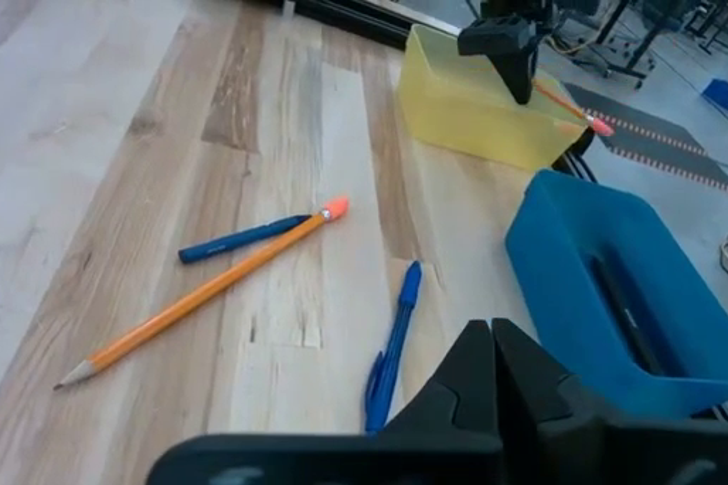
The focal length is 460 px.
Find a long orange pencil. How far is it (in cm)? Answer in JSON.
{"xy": [333, 210], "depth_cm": 32.0}
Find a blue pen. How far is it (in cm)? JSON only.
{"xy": [384, 373], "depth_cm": 25.0}
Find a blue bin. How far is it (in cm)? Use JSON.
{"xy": [721, 91], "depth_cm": 539.3}
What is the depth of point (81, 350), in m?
0.20
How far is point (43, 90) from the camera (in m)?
0.29
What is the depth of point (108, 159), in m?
0.28
